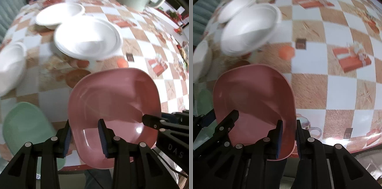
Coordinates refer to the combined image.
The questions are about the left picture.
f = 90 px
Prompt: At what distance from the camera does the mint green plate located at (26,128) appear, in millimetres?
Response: 138

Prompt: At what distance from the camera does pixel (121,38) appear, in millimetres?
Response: 149

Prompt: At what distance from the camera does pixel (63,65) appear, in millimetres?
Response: 170

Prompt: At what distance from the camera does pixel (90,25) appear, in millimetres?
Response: 175

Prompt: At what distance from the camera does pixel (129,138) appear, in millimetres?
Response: 136

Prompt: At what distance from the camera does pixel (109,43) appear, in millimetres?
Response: 180

